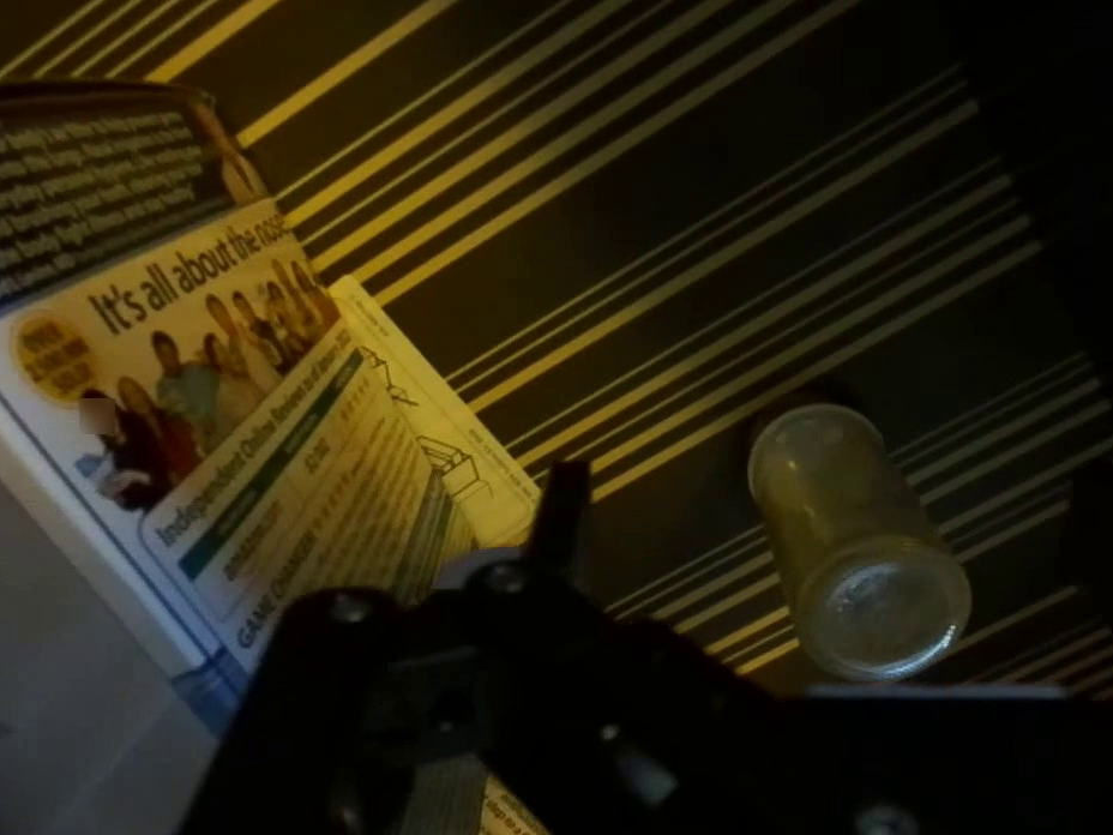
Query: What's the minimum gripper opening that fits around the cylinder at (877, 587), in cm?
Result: 4.1 centimeters
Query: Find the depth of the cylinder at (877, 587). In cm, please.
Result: I'd say 21.8 centimeters.
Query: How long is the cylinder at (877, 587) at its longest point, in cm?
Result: My estimate is 8.6 centimeters.
